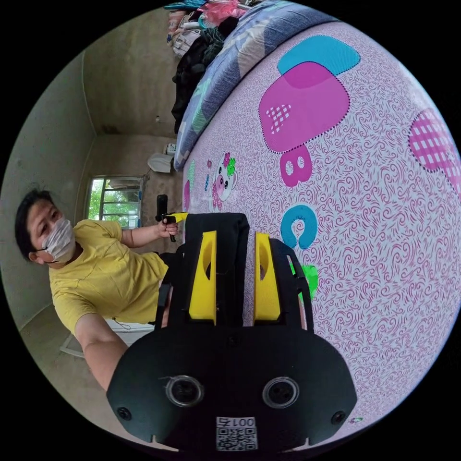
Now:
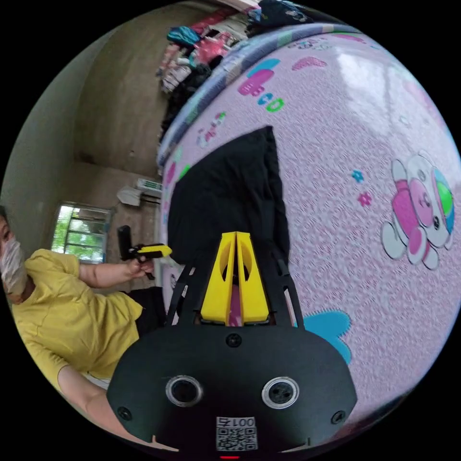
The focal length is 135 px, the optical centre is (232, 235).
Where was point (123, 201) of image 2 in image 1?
[154, 169]
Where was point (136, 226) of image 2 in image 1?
[169, 192]
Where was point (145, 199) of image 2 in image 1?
hidden
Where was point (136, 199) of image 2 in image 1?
[167, 166]
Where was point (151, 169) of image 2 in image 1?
hidden
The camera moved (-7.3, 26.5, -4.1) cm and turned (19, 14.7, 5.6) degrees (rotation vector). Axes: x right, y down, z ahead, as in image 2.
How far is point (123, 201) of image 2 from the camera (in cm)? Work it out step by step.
Same point in image 1: (154, 169)
Lens distortion: too large to triangulate
Depth ~ 218.0 cm
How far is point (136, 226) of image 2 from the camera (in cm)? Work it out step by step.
Same point in image 1: (169, 192)
Lens distortion: too large to triangulate
Depth ~ 248.6 cm
